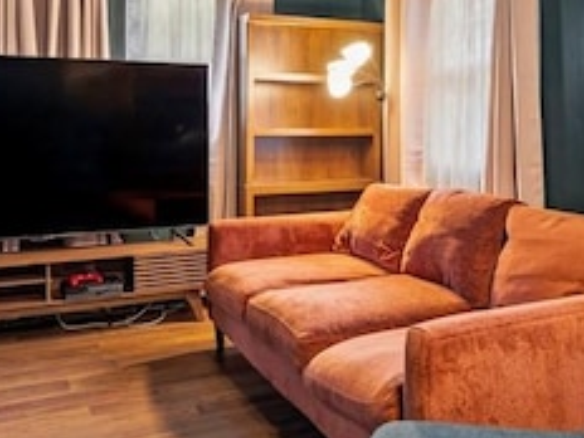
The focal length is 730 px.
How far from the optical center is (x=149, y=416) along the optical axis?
3.00m

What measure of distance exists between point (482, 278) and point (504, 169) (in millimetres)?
686

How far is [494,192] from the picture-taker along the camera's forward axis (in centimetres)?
324

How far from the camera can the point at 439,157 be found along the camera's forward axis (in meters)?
3.84

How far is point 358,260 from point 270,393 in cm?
73

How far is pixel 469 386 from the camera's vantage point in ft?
5.84

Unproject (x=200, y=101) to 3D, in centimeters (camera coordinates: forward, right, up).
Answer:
(420, -47, 67)

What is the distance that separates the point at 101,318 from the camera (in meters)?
4.39

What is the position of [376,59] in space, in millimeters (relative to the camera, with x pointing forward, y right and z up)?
(4493, 543, 1010)

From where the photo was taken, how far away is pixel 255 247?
365 cm

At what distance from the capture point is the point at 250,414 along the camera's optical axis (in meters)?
2.95

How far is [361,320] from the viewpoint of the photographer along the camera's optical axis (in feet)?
8.31

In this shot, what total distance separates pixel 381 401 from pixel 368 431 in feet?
0.35

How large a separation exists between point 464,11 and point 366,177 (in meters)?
1.41

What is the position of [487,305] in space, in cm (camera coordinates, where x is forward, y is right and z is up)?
(267, 74, -32)

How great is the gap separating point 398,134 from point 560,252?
204 centimetres

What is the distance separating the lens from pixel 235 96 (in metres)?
4.54
